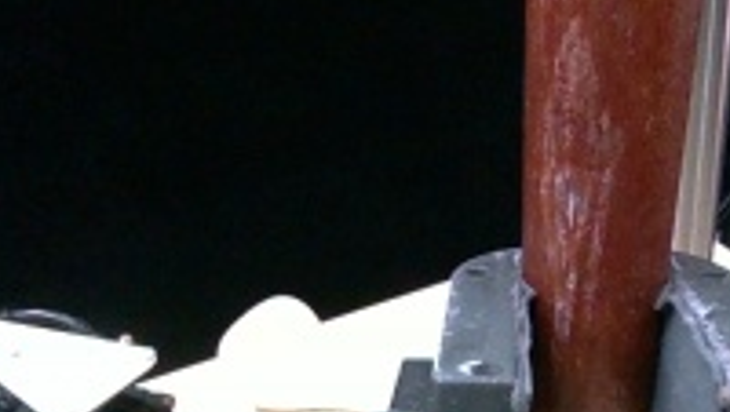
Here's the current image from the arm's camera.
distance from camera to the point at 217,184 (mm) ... 1151
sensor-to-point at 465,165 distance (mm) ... 1290
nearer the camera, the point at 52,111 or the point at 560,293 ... point at 560,293
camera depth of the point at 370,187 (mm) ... 1238
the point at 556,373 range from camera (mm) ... 90
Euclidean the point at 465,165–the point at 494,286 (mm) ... 1211
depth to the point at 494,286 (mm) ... 91
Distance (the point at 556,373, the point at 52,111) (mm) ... 1035
